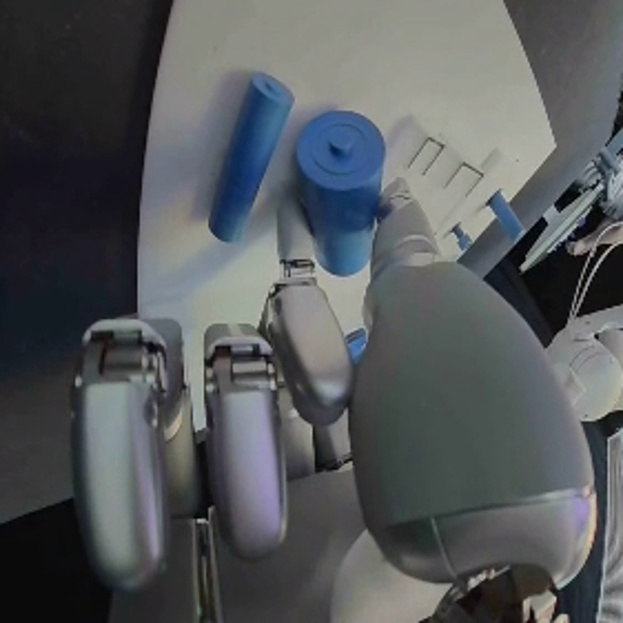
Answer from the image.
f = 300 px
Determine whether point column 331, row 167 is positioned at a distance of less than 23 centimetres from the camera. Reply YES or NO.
YES
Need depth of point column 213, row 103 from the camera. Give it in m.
0.082 metres
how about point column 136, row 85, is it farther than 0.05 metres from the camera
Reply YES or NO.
YES
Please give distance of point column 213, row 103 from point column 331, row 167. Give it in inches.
1.7 inches
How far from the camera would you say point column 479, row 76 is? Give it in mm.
122 millimetres
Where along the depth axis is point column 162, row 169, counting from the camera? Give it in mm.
90 millimetres
